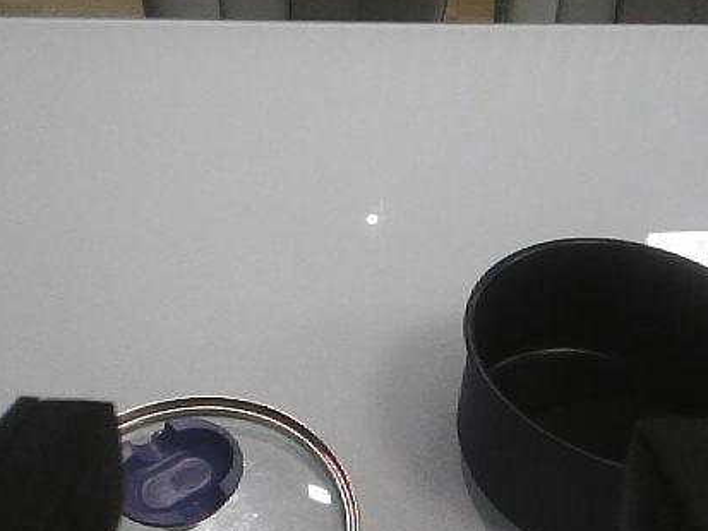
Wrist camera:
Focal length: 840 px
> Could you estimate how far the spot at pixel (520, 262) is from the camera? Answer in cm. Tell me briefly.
About 46.9 centimeters.
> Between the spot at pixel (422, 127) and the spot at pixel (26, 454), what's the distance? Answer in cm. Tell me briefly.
Straight line: 67.5 centimeters.
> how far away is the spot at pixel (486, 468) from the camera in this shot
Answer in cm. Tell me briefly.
That's 42.9 centimeters.
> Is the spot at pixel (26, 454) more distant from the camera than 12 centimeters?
No
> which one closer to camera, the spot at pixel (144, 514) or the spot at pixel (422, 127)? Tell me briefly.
The spot at pixel (144, 514), it seems.
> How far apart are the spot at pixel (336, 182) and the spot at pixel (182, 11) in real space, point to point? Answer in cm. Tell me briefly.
Just about 69.6 centimeters.
